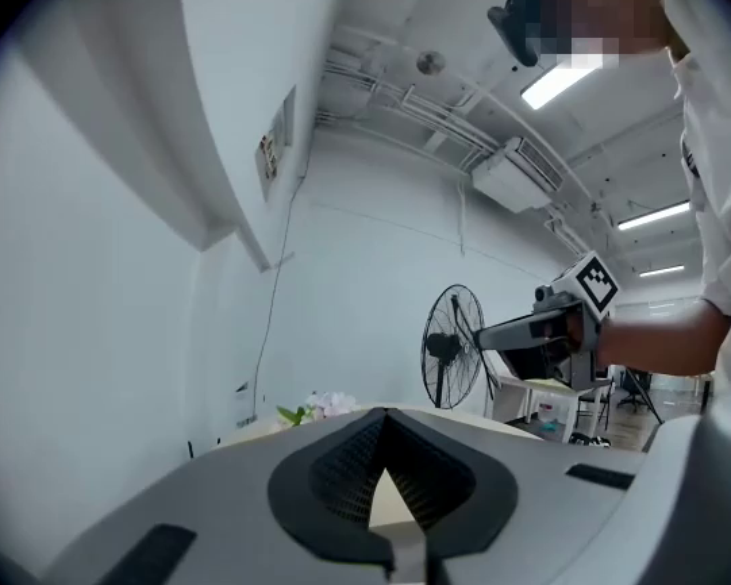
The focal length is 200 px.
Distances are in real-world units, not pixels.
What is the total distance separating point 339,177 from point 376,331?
1485 mm

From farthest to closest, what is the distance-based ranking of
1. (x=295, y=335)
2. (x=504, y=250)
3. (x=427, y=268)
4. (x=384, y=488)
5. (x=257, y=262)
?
(x=504, y=250)
(x=427, y=268)
(x=295, y=335)
(x=257, y=262)
(x=384, y=488)

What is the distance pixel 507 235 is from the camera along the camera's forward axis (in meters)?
2.411

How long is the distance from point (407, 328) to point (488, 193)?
1.996 m

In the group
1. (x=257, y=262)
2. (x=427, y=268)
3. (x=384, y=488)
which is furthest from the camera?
(x=427, y=268)

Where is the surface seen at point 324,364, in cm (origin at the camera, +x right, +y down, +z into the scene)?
(-32.3, 55.8, 152.6)

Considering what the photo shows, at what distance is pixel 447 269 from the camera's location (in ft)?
6.601

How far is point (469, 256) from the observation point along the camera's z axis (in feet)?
6.998

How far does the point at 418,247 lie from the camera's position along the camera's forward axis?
1.948 metres

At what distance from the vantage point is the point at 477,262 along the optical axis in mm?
2158

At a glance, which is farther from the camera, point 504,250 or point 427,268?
point 504,250

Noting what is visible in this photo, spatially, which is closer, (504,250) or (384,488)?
(384,488)

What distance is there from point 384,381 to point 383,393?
0.354ft

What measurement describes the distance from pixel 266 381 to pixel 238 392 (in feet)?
1.225

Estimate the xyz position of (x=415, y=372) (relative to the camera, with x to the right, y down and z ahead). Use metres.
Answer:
(0.449, 0.727, 1.723)

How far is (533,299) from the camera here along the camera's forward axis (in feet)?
7.905

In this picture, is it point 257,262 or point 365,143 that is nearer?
point 257,262

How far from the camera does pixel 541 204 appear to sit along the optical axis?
79.03 inches

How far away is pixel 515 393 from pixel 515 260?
5.972 feet

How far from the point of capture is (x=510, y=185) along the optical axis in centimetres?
191.7

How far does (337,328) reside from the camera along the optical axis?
1.601m

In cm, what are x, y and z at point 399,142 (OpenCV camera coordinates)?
(33.4, -163.1, 191.6)

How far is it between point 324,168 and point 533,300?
10.415 ft
